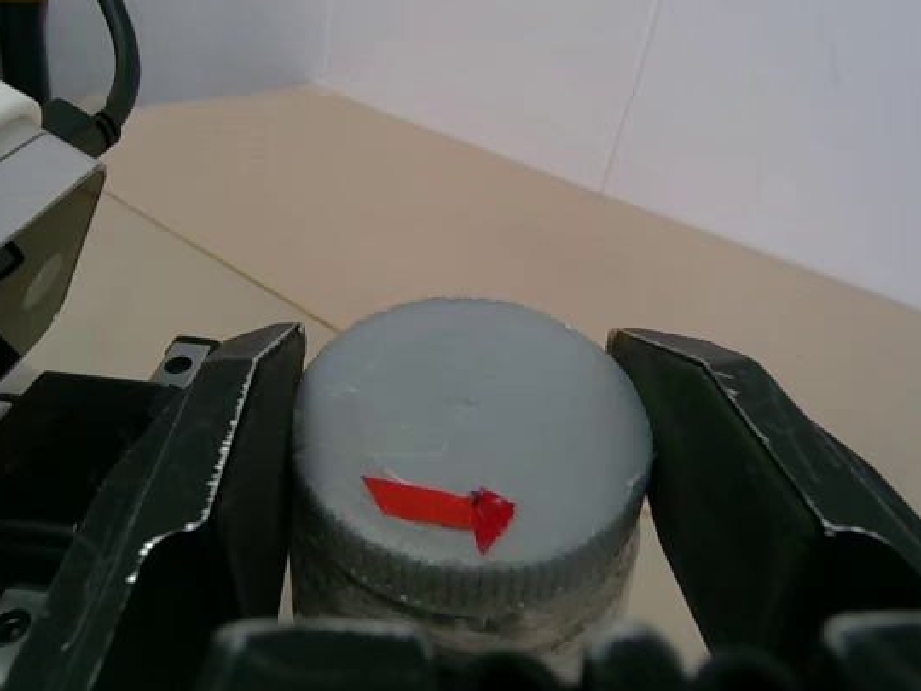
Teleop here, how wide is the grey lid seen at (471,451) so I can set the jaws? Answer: around 4.3 centimeters
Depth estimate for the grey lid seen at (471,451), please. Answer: around 7.9 centimeters
